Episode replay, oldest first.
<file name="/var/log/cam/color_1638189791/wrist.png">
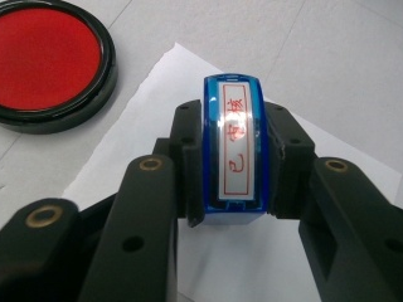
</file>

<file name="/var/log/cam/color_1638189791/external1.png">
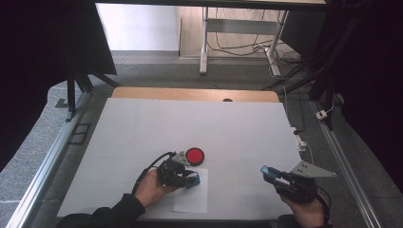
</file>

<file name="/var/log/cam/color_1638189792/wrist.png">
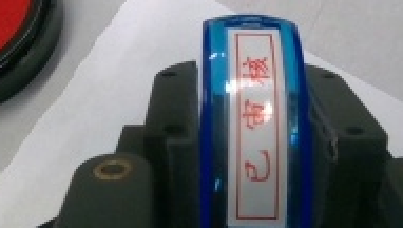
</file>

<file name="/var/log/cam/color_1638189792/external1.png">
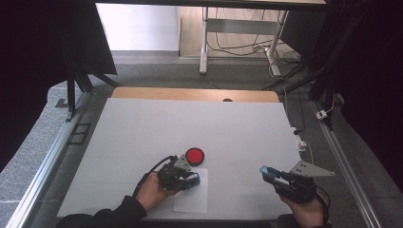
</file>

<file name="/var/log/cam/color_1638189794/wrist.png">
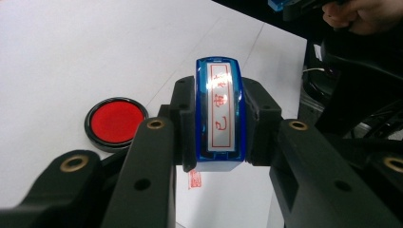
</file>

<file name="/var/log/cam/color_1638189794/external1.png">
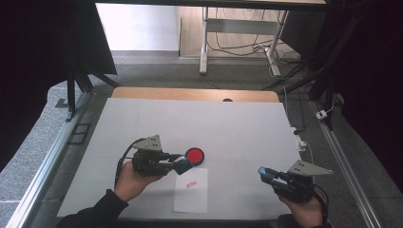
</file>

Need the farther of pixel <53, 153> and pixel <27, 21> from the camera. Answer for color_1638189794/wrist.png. pixel <27, 21>
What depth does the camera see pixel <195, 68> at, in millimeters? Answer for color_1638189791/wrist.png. 151
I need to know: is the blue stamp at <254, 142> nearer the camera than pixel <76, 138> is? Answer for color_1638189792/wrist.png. Yes.
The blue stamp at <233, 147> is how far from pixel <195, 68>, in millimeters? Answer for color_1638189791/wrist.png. 87
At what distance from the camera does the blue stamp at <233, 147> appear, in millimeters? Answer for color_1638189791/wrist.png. 78
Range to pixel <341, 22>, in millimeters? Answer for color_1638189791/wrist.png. 178
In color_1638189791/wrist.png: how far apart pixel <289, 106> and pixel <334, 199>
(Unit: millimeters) 100
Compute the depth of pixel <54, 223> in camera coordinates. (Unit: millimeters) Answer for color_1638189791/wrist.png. 57
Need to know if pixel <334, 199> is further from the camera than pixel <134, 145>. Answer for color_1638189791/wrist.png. No.
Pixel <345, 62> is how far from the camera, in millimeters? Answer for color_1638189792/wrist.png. 150
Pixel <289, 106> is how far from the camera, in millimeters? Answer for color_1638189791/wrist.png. 152
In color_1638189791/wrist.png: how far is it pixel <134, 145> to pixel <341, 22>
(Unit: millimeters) 158
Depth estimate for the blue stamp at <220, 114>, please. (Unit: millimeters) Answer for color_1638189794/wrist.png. 78
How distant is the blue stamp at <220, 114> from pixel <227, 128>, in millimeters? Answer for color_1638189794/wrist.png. 6
